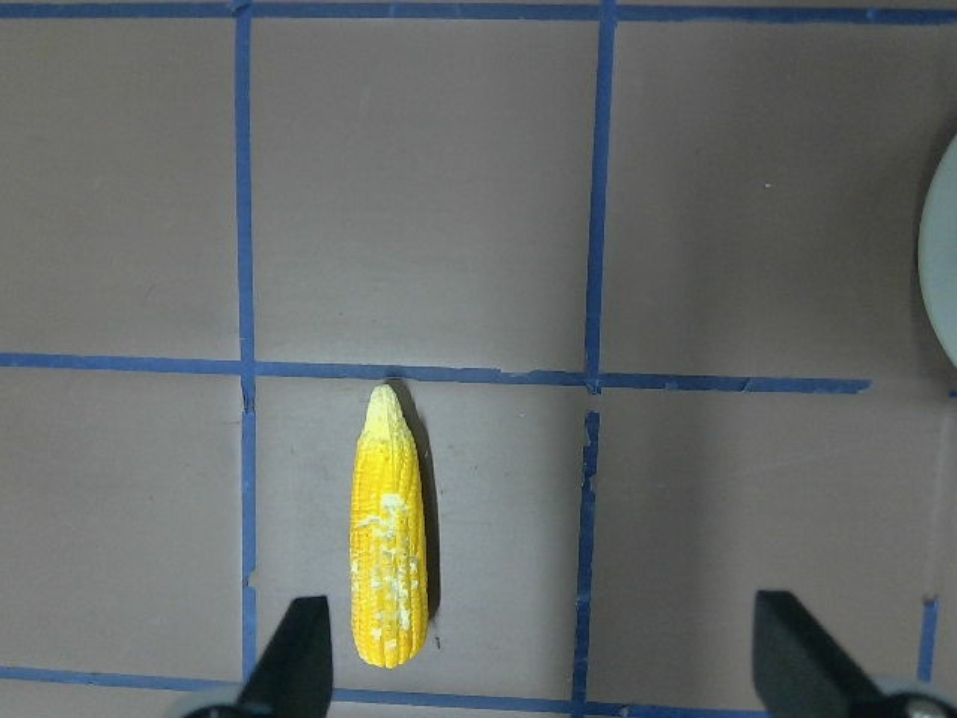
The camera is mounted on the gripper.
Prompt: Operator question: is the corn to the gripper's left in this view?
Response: yes

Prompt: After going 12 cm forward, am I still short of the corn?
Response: yes

